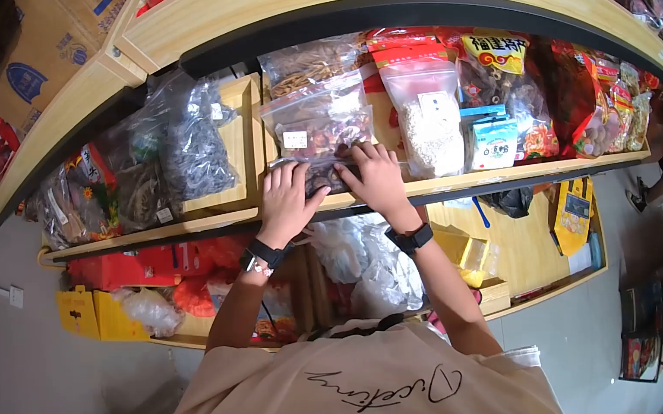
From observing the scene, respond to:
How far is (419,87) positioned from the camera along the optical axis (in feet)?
1.37

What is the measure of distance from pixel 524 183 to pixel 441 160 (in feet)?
0.78

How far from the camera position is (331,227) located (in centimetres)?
64.3

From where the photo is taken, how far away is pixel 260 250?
40.7cm

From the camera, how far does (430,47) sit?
0.42 meters

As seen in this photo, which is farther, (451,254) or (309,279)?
(309,279)

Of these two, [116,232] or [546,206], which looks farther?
[546,206]

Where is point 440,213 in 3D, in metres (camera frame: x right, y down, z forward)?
(0.370, 0.021, 0.842)

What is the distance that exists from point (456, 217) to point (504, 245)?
0.21 m

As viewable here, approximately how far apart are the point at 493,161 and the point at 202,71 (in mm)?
471

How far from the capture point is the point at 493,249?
69.2 centimetres

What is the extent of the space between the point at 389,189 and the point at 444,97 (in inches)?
7.61

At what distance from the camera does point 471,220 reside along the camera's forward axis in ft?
2.71

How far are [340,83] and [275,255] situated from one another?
0.32m

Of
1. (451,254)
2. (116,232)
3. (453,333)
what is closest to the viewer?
(453,333)

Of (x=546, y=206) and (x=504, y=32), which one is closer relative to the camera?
(x=504, y=32)

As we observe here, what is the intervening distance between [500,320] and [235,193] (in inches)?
58.93

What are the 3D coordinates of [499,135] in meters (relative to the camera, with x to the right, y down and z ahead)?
(0.295, -0.127, 0.385)

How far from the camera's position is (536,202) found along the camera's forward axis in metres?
0.79

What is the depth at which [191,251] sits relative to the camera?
0.76 metres

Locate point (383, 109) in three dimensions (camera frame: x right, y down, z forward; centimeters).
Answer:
(10.9, -20.6, 52.3)

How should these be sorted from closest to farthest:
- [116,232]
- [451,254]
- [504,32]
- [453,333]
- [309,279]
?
[453,333]
[504,32]
[116,232]
[451,254]
[309,279]

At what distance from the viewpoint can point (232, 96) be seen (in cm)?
57.6
